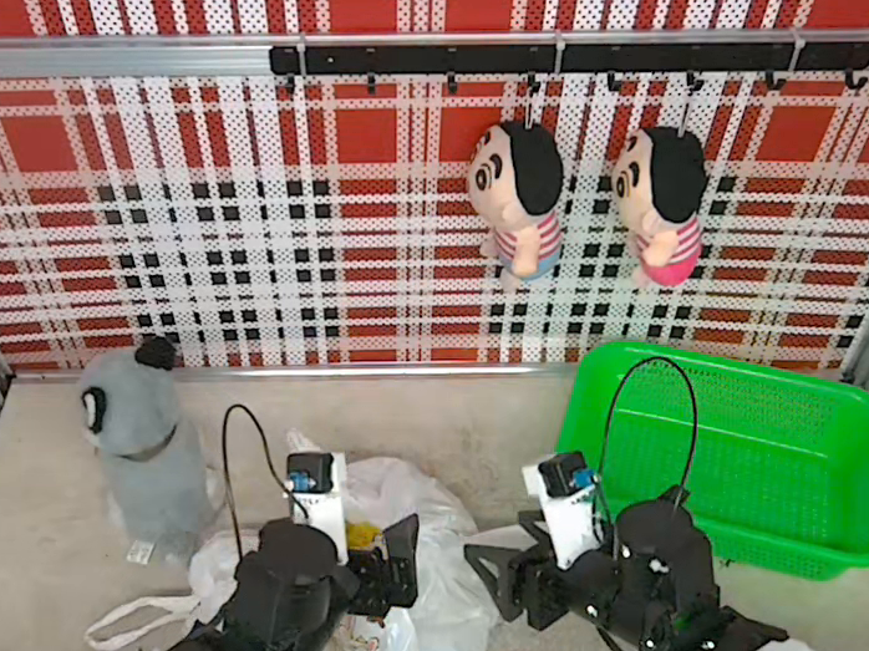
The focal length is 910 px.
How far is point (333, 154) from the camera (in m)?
1.033
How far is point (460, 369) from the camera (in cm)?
129.2
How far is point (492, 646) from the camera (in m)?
0.972
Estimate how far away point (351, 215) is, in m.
1.105
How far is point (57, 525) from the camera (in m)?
1.082
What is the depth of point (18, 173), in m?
1.037
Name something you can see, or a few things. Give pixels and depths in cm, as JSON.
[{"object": "grey plush dog toy", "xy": [156, 478], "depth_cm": 100.7}, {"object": "blue-dressed hanging doll", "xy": [517, 166], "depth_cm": 92.8}, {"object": "pink-dressed hanging doll", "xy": [660, 181], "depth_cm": 94.0}]
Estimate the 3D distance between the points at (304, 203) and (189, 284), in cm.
19.9
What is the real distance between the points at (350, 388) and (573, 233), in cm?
36.0
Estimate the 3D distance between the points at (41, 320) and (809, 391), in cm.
98.1
